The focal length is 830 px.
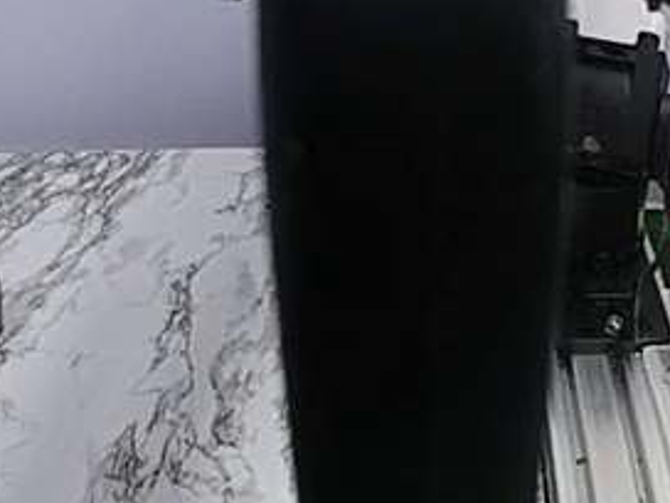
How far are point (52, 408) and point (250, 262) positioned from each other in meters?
0.165

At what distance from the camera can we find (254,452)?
0.415 metres

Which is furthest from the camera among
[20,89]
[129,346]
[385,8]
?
[20,89]

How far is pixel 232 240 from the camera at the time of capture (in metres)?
0.568

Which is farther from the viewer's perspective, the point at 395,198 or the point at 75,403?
the point at 75,403

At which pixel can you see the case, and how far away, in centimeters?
(407,198), 4.0 centimeters

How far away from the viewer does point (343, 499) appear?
0.162ft

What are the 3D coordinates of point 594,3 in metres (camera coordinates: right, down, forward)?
(0.144, -0.137, 0.432)

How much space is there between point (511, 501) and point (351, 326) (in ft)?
0.050

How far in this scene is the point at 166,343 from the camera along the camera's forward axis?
1.594ft

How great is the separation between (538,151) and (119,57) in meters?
0.734

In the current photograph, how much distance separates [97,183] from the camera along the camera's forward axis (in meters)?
0.643

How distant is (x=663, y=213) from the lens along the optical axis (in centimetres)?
54.8

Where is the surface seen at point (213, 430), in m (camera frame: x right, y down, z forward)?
(-0.065, 0.094, 0.430)

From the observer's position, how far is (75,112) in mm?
760

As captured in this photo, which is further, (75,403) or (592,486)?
(75,403)

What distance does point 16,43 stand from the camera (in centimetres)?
72.6

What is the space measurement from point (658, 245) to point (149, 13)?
46.3cm
